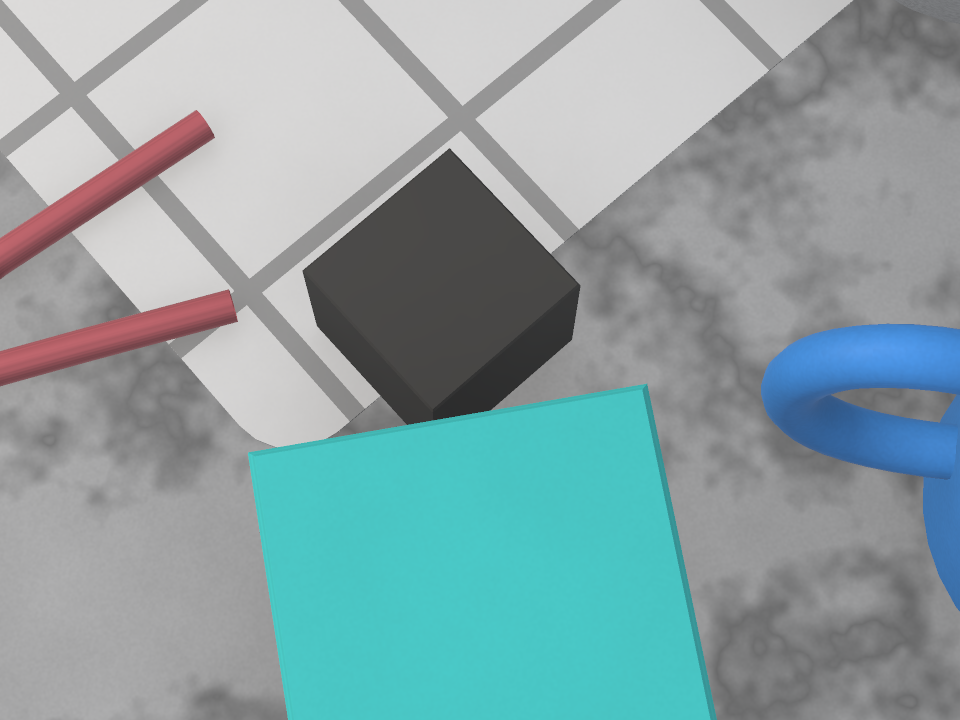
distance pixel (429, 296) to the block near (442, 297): 0.2 cm
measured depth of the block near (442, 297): 35.2 cm
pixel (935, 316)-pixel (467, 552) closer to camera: pixel (467, 552)
